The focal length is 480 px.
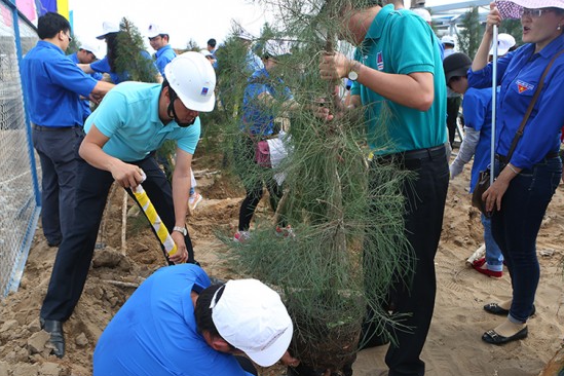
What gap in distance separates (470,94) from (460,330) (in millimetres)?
1987

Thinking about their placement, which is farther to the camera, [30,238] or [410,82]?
[30,238]

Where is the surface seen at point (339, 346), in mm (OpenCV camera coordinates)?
(269, 739, 2223)

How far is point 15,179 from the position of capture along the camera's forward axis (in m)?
4.61

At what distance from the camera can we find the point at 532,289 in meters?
2.85

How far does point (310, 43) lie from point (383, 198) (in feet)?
2.51

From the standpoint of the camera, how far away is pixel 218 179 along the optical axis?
22.8 ft

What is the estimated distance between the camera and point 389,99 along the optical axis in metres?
2.01

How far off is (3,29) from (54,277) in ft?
9.30

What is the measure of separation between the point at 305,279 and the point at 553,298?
2603mm

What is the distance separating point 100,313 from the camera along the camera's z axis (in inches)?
129

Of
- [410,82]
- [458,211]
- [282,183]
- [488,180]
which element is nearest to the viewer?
[410,82]

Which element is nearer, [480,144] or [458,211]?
[480,144]

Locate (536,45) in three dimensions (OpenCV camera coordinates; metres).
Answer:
(1.38, -0.77, 2.54)

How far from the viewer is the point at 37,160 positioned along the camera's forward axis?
761 cm

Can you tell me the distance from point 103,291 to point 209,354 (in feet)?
6.80

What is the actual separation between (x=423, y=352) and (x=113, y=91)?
8.01ft

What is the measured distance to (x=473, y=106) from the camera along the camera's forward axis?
4035 mm

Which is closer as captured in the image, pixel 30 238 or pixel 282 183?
pixel 282 183

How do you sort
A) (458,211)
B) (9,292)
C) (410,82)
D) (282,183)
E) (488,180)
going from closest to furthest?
(410,82) < (282,183) < (488,180) < (9,292) < (458,211)

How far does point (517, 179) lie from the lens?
255 cm

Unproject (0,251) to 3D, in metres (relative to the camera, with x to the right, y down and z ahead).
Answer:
(-2.10, 0.47, 3.60)

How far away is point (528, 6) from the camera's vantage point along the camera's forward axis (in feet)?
7.38
